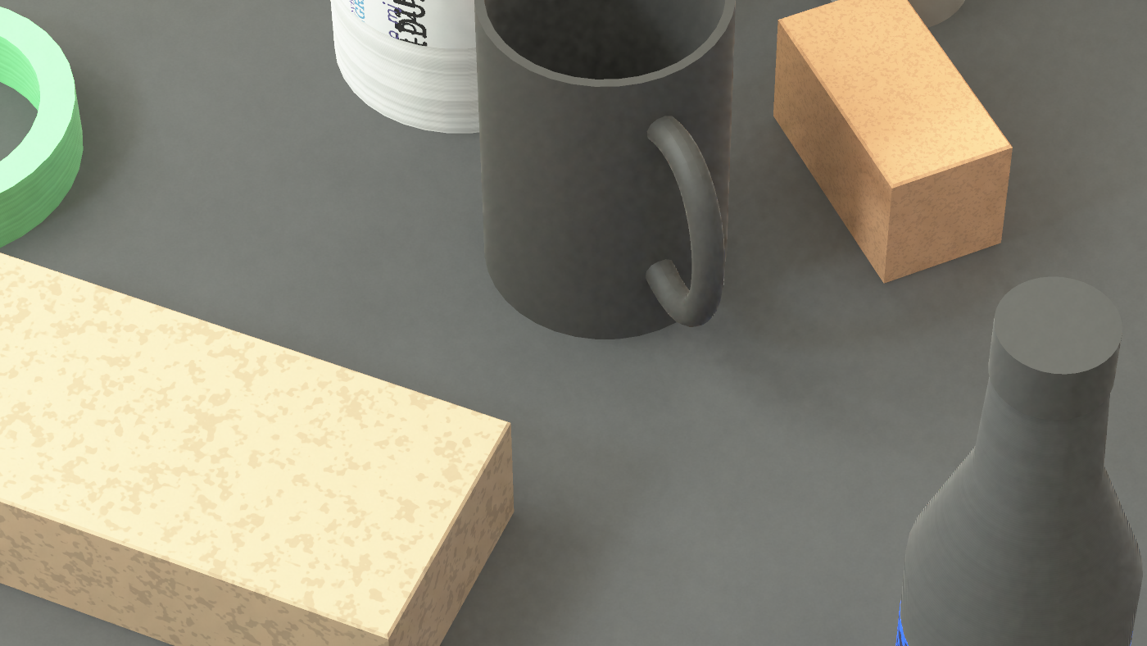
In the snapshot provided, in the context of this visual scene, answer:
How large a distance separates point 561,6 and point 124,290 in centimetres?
16.8

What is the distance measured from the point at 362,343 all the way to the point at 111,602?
5.12 inches

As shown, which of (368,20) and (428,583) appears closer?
(428,583)

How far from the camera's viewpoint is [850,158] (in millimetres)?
1158

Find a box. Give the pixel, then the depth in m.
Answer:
[890,134], 1.145 m

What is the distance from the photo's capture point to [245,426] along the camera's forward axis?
3.522 ft

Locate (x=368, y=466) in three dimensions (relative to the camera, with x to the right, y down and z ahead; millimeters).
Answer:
(-60, 42, 1064)

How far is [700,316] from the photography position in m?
1.103

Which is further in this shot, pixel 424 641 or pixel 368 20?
pixel 368 20

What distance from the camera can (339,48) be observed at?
1221mm

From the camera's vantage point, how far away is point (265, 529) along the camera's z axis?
1.049 metres

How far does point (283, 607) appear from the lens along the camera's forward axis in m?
1.035

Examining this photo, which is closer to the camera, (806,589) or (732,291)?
(806,589)

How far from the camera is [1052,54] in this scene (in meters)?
1.233

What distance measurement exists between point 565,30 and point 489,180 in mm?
57

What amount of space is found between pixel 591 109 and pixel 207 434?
148mm

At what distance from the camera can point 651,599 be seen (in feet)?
3.565

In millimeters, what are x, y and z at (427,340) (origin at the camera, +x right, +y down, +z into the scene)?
(-46, 6, 1153)
